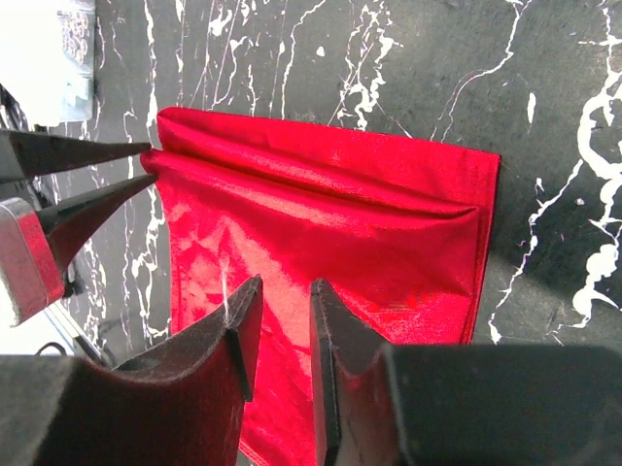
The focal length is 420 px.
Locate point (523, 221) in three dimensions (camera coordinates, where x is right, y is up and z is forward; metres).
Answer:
(0.082, 0.004, 0.164)

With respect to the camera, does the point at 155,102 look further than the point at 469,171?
Yes

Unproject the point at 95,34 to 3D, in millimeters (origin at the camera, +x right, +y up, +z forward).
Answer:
(-181, 167, 350)

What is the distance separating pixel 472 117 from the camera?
167 mm

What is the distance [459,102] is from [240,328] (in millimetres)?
126

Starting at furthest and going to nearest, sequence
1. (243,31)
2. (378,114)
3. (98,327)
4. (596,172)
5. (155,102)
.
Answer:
(98,327)
(155,102)
(243,31)
(378,114)
(596,172)

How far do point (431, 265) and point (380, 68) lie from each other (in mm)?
90

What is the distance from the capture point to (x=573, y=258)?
15.5 centimetres

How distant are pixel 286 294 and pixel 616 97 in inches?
7.30

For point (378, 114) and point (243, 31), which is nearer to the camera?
point (378, 114)

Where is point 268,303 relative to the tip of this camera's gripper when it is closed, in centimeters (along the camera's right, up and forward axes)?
(-1.7, -2.6, 12.1)

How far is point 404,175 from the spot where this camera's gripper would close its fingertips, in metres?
0.081

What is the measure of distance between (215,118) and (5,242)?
6.23 inches

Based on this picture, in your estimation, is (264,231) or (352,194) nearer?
(352,194)

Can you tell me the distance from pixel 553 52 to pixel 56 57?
0.366 metres

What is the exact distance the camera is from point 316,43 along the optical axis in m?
0.208

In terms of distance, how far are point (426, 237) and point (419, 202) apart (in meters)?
0.015

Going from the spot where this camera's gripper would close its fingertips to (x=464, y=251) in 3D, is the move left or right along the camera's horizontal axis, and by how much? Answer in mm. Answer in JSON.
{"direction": "right", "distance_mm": 73}

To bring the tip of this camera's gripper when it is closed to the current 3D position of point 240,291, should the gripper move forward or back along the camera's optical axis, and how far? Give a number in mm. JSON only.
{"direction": "back", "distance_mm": 22}

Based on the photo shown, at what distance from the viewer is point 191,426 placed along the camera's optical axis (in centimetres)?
6.3

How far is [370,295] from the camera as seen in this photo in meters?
0.218

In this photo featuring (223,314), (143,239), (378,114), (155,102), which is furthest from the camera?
(143,239)

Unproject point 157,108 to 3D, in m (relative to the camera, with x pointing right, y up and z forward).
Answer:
(-0.115, 0.094, 0.314)

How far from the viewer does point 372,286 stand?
21.5 centimetres

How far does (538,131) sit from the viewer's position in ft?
0.503

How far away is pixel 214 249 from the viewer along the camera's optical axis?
0.301m

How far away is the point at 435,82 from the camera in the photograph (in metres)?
0.174
